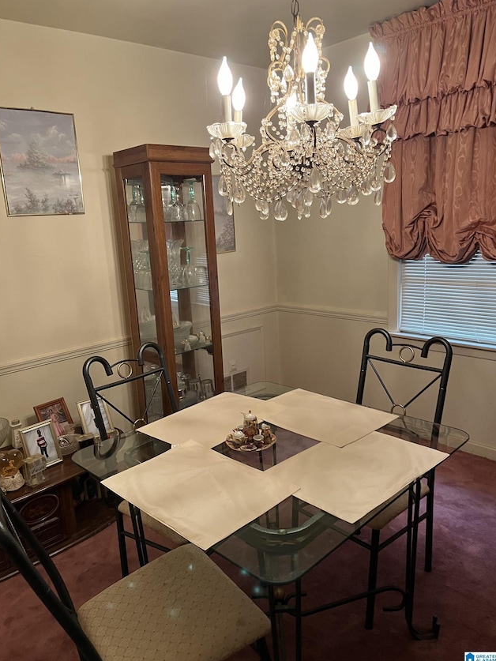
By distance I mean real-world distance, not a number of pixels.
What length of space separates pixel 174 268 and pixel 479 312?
185 centimetres

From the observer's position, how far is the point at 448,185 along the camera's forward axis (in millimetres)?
2687

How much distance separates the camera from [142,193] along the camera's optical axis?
8.79 feet

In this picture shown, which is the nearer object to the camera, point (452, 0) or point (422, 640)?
point (422, 640)

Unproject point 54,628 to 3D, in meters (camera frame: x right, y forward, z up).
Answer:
(-0.78, 1.92, -1.19)

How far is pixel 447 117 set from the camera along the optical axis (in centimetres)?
259

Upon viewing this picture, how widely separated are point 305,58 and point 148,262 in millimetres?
1645

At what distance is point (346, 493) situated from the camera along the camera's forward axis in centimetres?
140

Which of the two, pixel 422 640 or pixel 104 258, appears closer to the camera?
pixel 422 640

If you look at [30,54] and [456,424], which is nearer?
[30,54]

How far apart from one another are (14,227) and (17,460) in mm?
1197

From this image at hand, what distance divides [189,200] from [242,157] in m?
1.22

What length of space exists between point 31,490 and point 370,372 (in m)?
2.27

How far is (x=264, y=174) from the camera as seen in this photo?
5.51 ft

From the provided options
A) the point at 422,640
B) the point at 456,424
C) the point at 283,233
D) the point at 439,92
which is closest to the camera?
the point at 422,640

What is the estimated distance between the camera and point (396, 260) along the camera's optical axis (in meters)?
3.14

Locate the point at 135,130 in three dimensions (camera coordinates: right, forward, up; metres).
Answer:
(-0.69, 2.94, 1.23)

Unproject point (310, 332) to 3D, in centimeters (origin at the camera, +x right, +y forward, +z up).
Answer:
(50, 382, -2)

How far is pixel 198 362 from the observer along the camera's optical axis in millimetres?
3012

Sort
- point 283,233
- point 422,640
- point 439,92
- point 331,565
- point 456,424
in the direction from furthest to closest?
1. point 283,233
2. point 456,424
3. point 439,92
4. point 331,565
5. point 422,640

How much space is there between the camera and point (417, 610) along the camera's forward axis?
74.4 inches

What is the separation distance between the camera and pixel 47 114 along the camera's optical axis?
2.55 metres

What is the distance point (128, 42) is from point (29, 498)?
8.46ft
